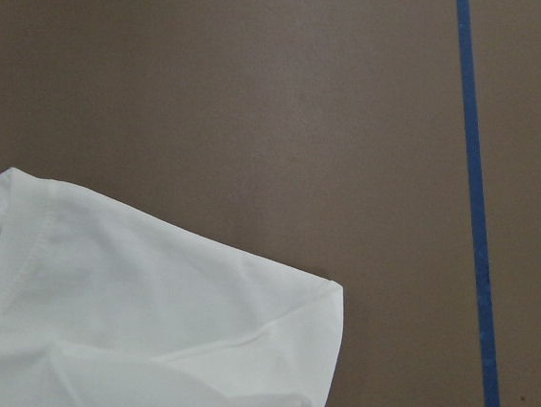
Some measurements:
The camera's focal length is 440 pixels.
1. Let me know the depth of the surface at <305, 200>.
around 28.3 cm
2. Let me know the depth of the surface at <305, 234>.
around 27.9 cm
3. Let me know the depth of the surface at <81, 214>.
around 26.1 cm
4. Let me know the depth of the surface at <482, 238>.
around 29.5 cm
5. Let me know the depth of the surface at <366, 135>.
around 30.0 cm
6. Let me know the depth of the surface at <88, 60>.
around 28.5 cm
